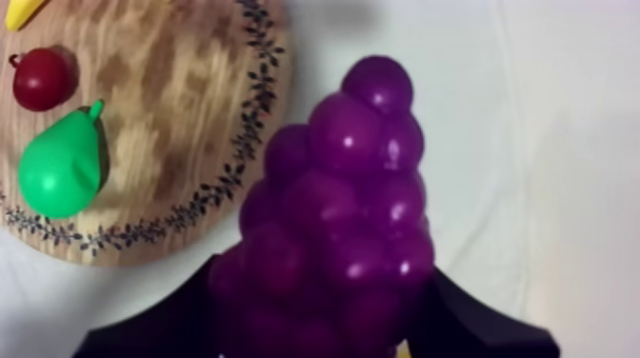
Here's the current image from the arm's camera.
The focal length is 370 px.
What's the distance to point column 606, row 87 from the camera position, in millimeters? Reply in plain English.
Point column 606, row 87 appears at a camera distance of 269 millimetres.

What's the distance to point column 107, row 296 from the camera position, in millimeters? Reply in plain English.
Point column 107, row 296 appears at a camera distance of 265 millimetres.

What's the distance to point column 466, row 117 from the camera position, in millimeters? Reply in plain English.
Point column 466, row 117 appears at a camera distance of 337 millimetres.

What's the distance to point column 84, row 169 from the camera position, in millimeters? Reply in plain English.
Point column 84, row 169 appears at a camera distance of 210 millimetres.

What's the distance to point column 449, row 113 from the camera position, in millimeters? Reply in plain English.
Point column 449, row 113 appears at a camera distance of 330 millimetres.

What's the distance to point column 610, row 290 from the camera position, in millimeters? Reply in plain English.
Point column 610, row 290 appears at a camera distance of 312 millimetres.

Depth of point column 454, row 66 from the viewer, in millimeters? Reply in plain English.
Along the camera's viewing axis, point column 454, row 66 is 323 millimetres out.

